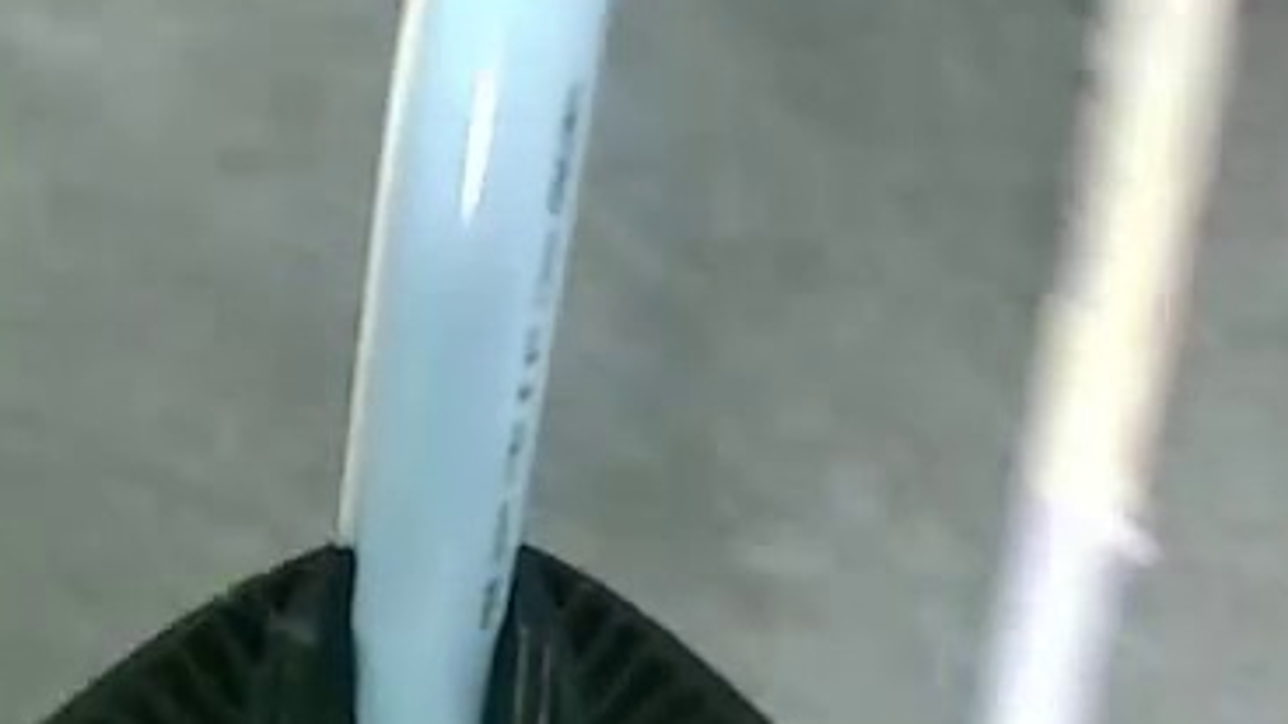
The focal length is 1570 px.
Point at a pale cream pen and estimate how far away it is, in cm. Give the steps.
Pixel: (1090, 421)
Endpoints: (1026, 397), (1160, 420)
Apparent span = sqrt((1160 - 1026)**2 + (420 - 397)**2) = 136 px
True span ~ 1.8 cm
Depth = focal length * true span / apparent span = 1570 * 1.8 / 136 = 20.8 cm
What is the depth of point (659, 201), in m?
0.196
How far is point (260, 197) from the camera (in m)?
0.194
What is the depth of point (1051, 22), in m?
0.190
